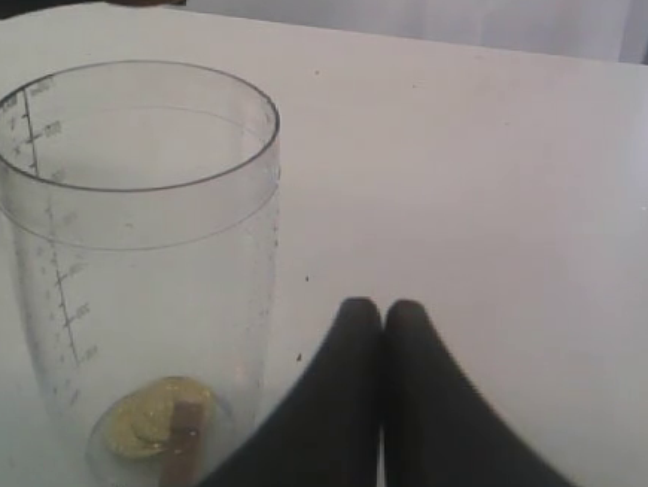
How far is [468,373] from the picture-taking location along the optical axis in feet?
1.145

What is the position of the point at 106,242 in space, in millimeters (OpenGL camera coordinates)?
(-59, 1, -208)

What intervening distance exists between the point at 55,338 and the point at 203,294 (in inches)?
1.88

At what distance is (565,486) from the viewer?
0.232 feet

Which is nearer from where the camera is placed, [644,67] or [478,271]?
[478,271]

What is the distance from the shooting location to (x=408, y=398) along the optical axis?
0.089m

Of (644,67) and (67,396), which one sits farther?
(644,67)

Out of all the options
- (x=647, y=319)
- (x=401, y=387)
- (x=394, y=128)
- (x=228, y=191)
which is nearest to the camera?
(x=401, y=387)

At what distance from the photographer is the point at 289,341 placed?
1.189 feet

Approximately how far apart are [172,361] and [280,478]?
17.7 cm

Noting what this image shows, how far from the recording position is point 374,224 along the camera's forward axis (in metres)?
0.447

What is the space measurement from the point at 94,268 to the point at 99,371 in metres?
0.043

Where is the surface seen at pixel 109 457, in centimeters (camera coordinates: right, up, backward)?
(-7.5, -7.5, -27.6)

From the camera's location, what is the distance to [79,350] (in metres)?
0.237

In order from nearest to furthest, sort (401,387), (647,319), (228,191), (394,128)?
(401,387) < (228,191) < (647,319) < (394,128)

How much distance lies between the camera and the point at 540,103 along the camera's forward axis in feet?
1.984

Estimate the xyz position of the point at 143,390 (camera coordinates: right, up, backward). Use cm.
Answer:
(-5.8, -4.7, -24.9)

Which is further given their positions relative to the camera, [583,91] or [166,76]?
[583,91]

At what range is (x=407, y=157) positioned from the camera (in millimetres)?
516

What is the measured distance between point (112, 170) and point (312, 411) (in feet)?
0.656

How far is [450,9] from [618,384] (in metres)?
0.501

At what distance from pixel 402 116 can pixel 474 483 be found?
1.693 ft

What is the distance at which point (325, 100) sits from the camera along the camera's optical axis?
58.8 cm
